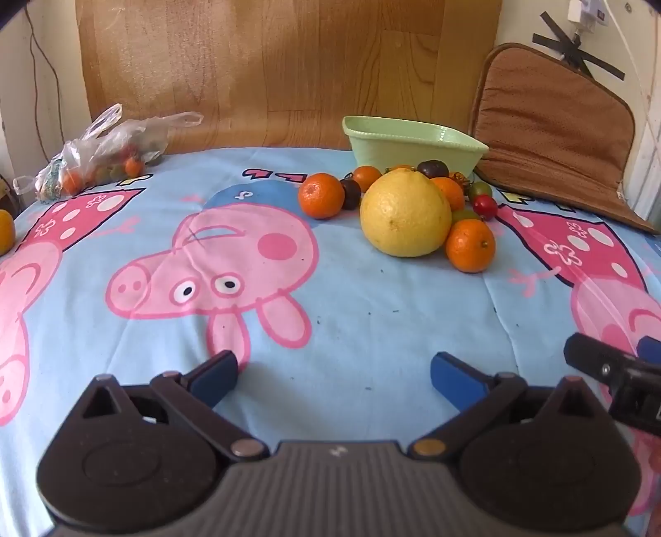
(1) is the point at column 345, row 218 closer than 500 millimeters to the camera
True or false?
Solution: true
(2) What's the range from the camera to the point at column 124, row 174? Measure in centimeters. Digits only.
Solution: 35.4
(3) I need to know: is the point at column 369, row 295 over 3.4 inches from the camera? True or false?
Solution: true
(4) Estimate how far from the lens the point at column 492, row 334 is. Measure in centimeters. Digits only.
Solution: 16.4
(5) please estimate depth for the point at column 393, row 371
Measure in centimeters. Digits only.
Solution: 14.7
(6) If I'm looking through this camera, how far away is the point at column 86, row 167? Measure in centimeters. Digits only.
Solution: 31.7
